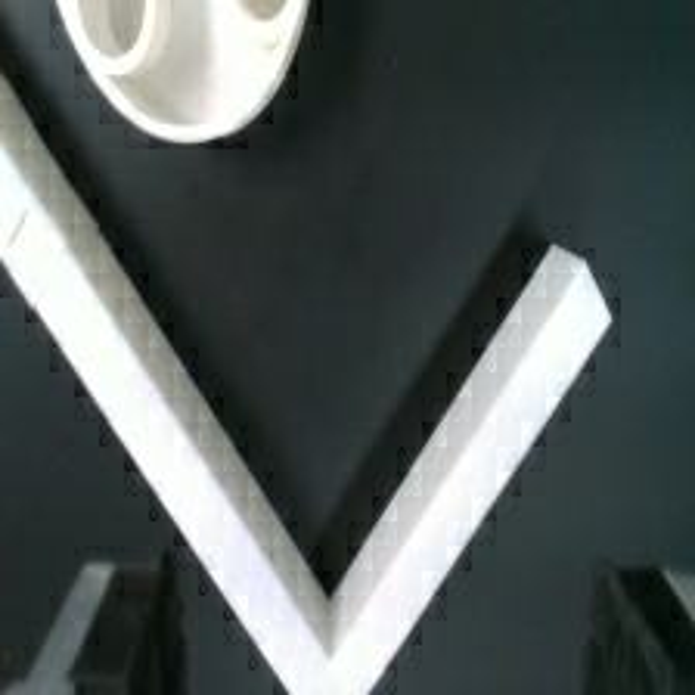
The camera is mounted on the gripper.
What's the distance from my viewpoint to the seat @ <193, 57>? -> Its depth is about 0.21 m.
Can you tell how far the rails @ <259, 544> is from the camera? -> Depth: 0.22 m.
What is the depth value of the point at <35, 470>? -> 0.24 m, roughly.
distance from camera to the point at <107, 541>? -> Maybe 0.24 m.
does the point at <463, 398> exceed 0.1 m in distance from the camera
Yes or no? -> Yes
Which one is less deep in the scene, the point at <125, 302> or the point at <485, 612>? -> The point at <125, 302> is the nearer one.
